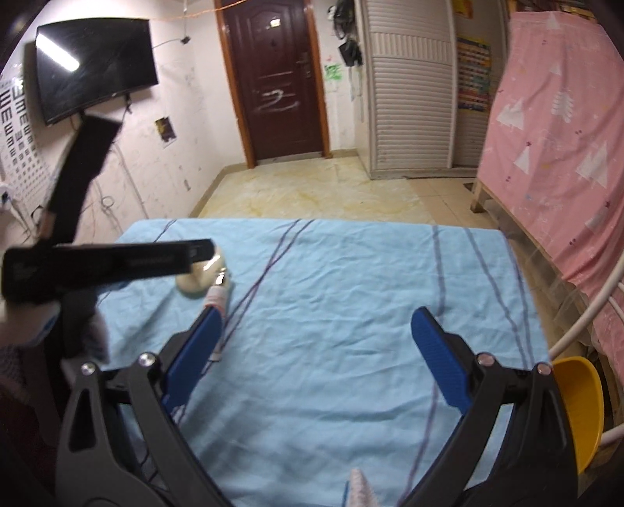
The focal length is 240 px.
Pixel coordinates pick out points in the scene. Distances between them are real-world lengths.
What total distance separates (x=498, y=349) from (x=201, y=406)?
23.0 cm

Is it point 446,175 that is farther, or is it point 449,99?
point 446,175

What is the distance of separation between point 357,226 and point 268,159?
245.5 cm

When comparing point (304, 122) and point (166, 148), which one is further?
point (304, 122)

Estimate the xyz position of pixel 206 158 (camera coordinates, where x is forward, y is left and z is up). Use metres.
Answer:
(2.047, 1.065, 0.850)

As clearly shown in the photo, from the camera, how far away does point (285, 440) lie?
115mm

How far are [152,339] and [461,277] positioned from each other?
29.8cm

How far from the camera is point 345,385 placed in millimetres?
142

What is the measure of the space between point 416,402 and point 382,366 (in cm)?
3.7

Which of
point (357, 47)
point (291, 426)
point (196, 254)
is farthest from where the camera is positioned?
point (357, 47)

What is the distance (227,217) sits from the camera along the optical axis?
178.0 cm

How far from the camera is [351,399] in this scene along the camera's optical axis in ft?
0.439

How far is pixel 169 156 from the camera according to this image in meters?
1.445

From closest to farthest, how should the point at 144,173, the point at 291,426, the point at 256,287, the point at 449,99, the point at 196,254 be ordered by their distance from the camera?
the point at 291,426 < the point at 196,254 < the point at 256,287 < the point at 144,173 < the point at 449,99

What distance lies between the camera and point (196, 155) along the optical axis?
6.119 feet

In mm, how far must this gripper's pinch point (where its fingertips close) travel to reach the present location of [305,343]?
56

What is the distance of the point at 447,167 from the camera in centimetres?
184.1

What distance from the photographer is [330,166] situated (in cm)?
223.7

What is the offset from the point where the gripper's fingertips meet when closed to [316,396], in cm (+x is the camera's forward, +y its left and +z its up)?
(0.9, 0.1, -6.4)

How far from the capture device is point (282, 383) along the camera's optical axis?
14.7cm

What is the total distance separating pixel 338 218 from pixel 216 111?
67.88 inches

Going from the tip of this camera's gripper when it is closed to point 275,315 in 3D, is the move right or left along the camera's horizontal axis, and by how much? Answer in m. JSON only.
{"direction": "left", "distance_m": 0.034}

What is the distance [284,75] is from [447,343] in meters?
2.493

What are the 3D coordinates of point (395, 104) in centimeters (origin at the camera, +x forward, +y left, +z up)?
(151.4, -60.0, 106.6)

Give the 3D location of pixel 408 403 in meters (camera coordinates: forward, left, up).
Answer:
(0.125, -0.061, -0.103)

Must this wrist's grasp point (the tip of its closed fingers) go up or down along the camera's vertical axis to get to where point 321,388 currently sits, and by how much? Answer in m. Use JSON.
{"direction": "down", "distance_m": 0.060}
